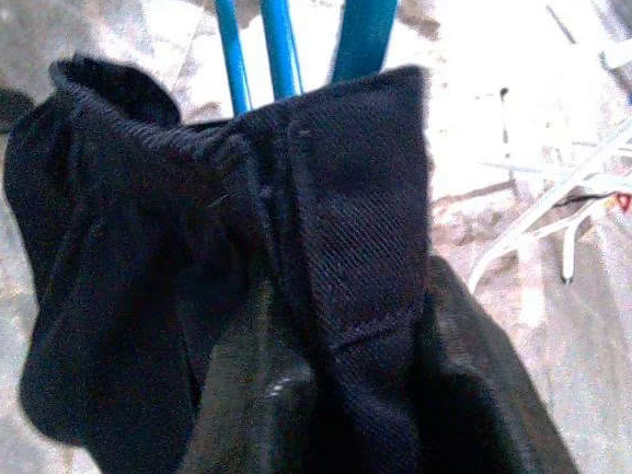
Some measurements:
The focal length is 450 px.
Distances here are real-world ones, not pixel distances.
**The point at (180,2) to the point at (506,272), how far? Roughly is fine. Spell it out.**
Nine hundred ninety-nine millimetres

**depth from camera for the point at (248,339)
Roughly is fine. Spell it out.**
Sixty-three millimetres

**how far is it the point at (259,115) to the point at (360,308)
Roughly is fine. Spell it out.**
Thirty-one millimetres

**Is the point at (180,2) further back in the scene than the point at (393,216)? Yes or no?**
Yes

